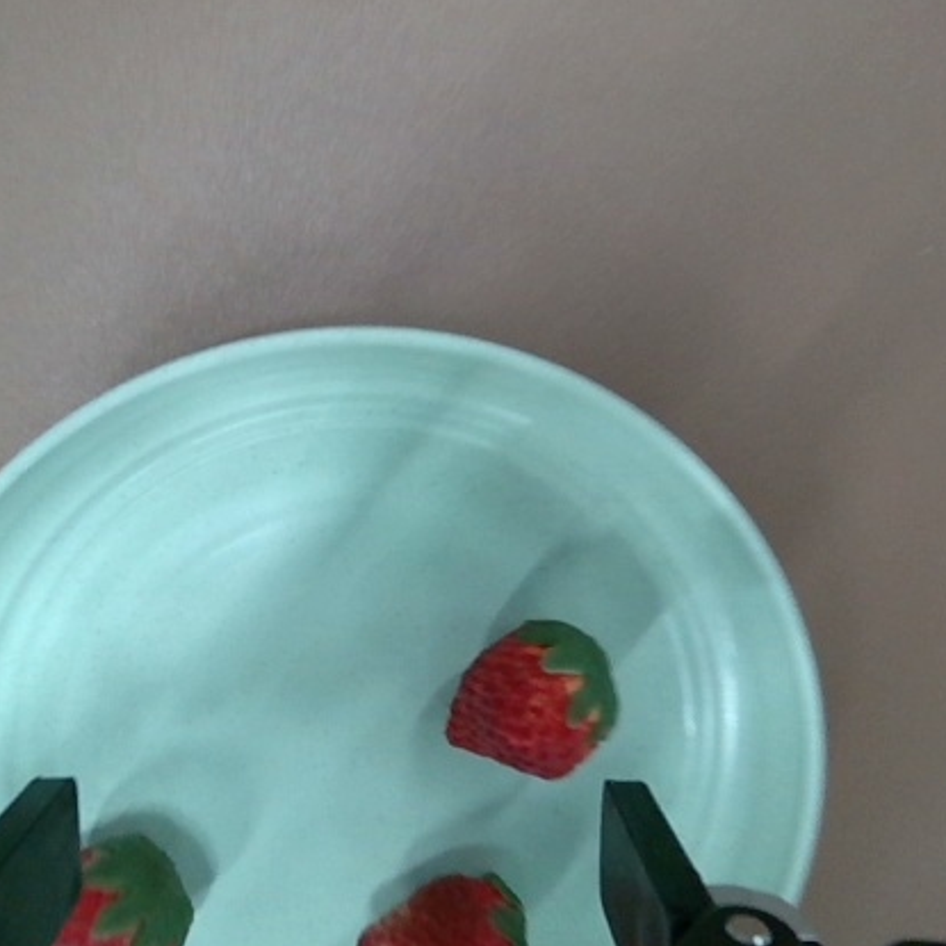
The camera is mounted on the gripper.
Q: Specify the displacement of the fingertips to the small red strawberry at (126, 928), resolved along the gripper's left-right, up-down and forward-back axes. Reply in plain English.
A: Approximately 0.046 m left, 0.036 m down and 0.015 m forward.
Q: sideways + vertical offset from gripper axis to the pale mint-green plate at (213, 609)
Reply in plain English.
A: The in-plane displacement from the gripper axis to the pale mint-green plate at (213, 609) amounts to 0.031 m left and 0.028 m up.
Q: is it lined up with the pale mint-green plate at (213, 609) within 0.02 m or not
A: No.
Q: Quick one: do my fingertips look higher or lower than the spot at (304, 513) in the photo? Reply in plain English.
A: In the photo, the fingertips appear lower than the spot at (304, 513).
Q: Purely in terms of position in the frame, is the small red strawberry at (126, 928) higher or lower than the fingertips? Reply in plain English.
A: The small red strawberry at (126, 928) is lower in the frame.
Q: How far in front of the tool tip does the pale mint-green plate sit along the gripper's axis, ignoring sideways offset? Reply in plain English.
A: That'd be 0.032 m.
